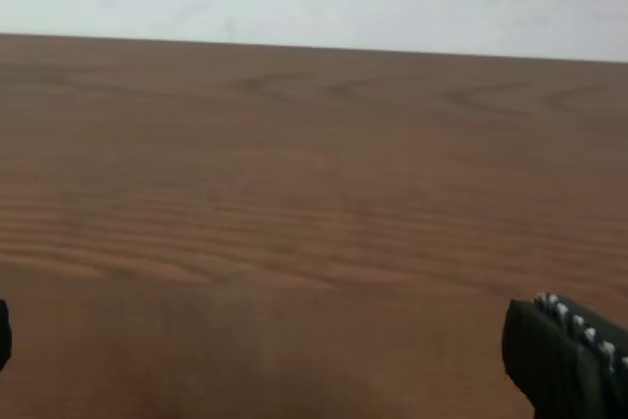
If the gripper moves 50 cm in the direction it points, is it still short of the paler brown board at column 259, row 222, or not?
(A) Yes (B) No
(B)
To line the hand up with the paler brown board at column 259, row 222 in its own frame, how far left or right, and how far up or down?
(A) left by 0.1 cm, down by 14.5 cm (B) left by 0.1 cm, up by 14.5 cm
(A)
